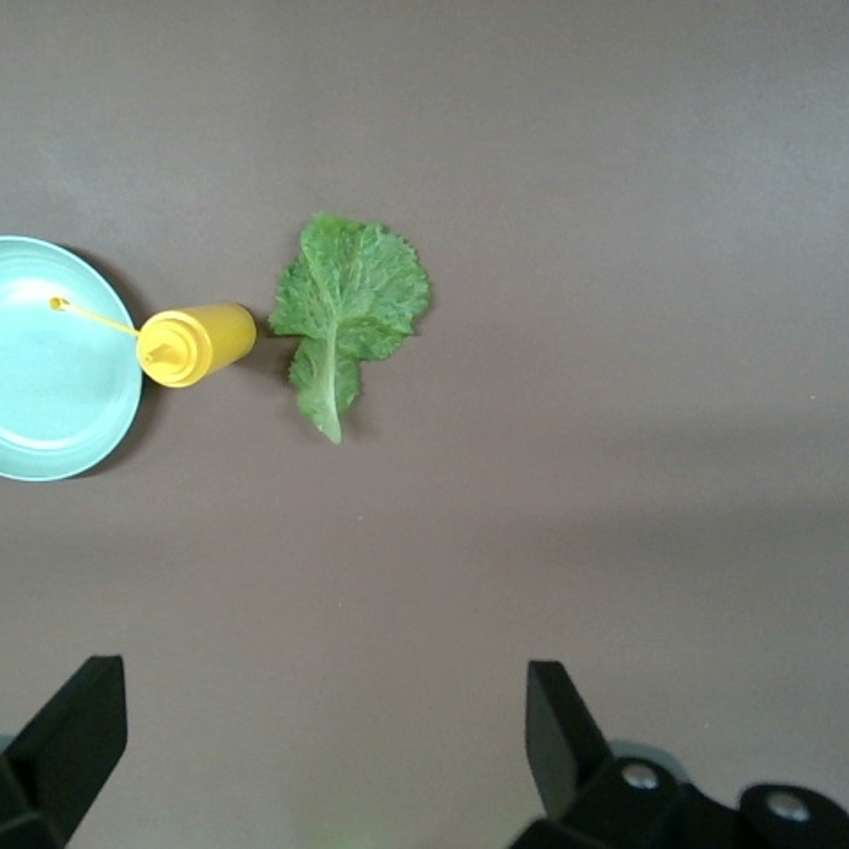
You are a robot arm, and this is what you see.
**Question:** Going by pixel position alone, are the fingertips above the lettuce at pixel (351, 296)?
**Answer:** no

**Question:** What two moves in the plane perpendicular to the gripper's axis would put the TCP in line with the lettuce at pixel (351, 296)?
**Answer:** 6 millimeters left and 118 millimeters up

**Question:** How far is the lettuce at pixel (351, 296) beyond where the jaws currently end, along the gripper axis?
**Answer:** 382 millimeters

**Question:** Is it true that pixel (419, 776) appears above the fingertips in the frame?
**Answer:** no

